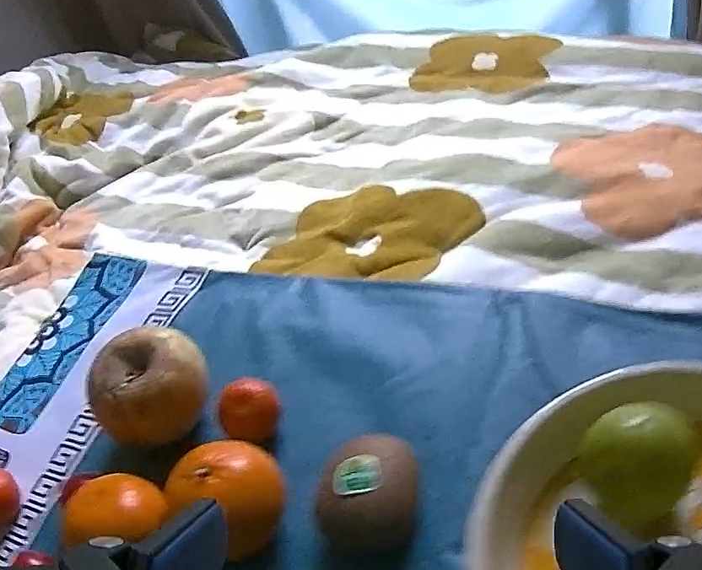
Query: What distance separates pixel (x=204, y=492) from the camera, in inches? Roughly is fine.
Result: Its depth is about 11in.
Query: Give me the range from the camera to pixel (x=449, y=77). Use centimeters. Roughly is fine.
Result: I'd estimate 112cm.
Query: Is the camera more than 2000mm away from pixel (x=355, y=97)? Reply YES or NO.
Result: NO.
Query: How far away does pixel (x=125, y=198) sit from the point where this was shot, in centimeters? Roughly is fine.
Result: Estimated at 107cm.
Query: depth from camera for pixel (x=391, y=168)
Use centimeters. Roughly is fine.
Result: About 91cm.
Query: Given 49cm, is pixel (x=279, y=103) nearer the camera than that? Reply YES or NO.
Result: NO.
